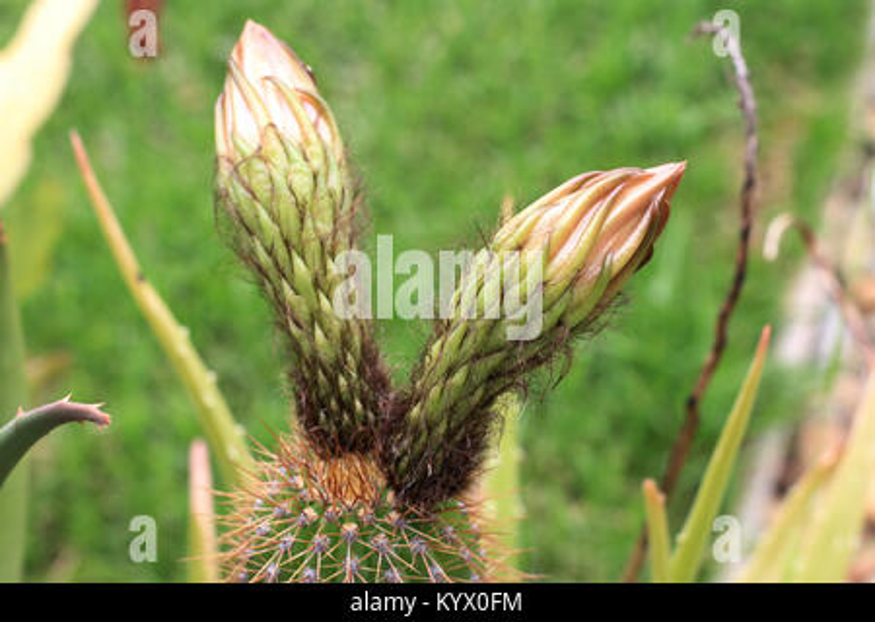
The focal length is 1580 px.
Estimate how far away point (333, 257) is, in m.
0.294
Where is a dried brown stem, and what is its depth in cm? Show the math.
Location: (735, 282)
Edge pixels: (634, 578), (735, 37)
Size in pixels = √((735 − 634)² + (578 − 37)²) = 550 px
Real size ≈ 13.5 cm
Distance from the camera = focal length × real size ÷ size in pixels = 1580 × 13.5 ÷ 550 = 38.8 cm
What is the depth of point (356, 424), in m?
0.313
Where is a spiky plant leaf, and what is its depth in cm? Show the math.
Location: (172, 339)
Edge pixels: (70, 137), (245, 475)
Size in pixels = √((245 − 70)² + (475 − 137)²) = 381 px
Real size ≈ 9.3 cm
Distance from the camera = focal length × real size ÷ size in pixels = 1580 × 9.3 ÷ 381 = 38.6 cm
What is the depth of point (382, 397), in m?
0.306
